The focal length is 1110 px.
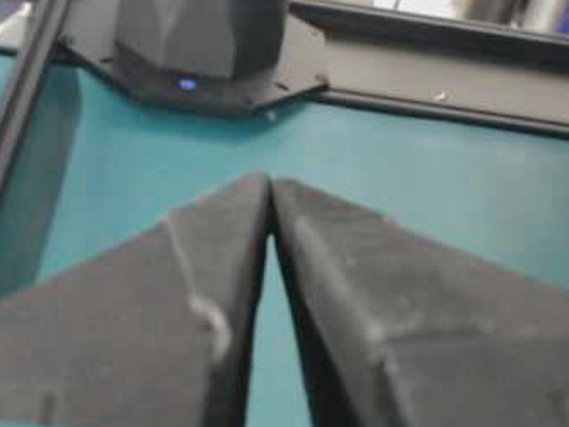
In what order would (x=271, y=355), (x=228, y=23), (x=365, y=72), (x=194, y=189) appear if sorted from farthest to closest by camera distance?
(x=365, y=72)
(x=228, y=23)
(x=194, y=189)
(x=271, y=355)

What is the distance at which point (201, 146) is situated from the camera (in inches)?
30.33

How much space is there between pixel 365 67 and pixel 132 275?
85.0cm

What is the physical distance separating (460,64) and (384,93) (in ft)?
0.37

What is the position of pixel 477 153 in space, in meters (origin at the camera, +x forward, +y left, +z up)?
(0.842, -0.145, 0.045)

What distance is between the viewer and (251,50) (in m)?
0.82

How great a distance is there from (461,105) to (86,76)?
300 mm

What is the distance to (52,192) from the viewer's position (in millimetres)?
684

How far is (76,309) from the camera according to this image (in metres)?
0.09

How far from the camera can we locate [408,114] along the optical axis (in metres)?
0.87

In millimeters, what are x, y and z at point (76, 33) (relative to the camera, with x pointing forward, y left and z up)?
(839, 159, 137)

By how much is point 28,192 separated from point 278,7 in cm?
25.3

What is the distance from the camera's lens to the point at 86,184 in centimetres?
70.2

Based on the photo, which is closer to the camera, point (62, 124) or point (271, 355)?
point (271, 355)

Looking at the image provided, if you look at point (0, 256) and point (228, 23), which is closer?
point (0, 256)

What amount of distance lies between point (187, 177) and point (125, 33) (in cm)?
15.9

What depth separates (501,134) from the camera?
34.53 inches

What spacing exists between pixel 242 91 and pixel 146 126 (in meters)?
0.08

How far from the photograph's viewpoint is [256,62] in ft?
2.73

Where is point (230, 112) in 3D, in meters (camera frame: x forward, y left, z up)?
(0.801, 0.039, 0.073)

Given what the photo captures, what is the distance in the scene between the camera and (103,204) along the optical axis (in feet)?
2.25

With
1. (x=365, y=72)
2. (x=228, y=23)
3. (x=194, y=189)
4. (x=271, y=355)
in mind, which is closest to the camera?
(x=271, y=355)

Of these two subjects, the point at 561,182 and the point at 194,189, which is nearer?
the point at 194,189
